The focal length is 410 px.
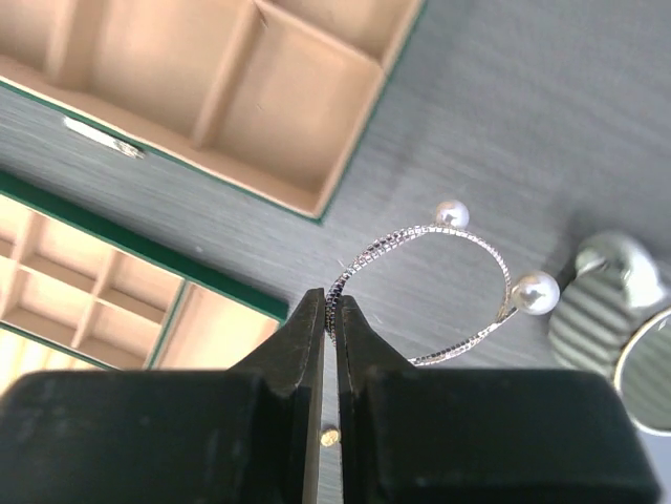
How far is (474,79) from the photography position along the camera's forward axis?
0.800ft

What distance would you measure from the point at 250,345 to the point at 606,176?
26.6cm

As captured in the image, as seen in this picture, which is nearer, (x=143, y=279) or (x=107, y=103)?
(x=107, y=103)

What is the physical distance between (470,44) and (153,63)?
0.183 metres

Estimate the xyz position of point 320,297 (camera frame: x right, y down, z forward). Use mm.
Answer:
(-6, 15, 135)

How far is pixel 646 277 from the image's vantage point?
0.704ft

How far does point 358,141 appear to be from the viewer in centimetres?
25.2

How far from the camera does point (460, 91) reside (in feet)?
0.807

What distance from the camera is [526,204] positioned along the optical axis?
0.883 ft

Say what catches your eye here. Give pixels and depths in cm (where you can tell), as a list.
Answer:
- tiny gold bead (330,435): 32.0 cm
- thin silvery hoop bracelet (390,242)

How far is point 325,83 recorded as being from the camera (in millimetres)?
237

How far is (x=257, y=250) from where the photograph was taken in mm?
274

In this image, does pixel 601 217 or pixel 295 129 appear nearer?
pixel 295 129

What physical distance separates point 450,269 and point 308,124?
135 mm

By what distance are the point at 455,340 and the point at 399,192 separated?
11.9 cm

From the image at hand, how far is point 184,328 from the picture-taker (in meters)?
0.285

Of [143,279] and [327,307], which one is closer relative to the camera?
[327,307]

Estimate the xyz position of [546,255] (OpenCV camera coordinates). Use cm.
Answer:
(14.4, 0.3, 28.2)
